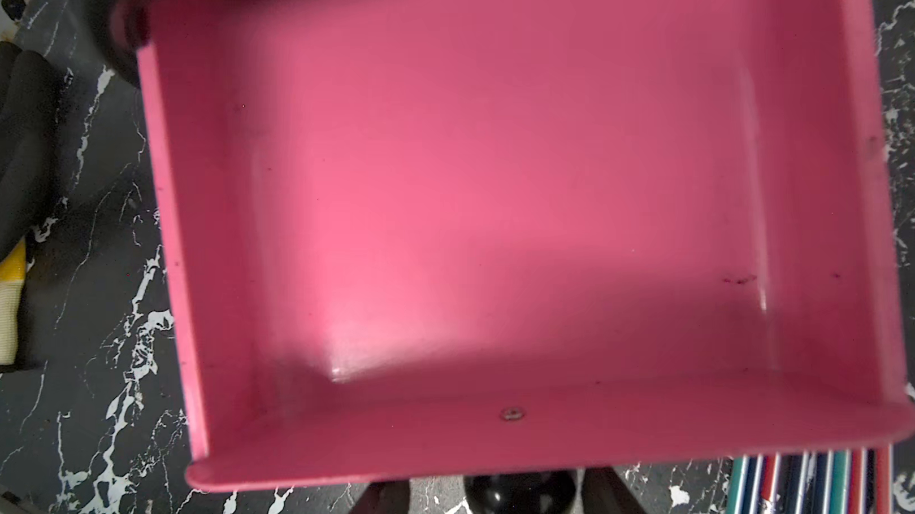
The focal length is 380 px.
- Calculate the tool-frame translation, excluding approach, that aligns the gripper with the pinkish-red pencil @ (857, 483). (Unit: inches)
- Go 7.4 inches to the right and 3.8 inches down.
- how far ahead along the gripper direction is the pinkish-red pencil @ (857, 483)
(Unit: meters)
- Around 0.070 meters to go.
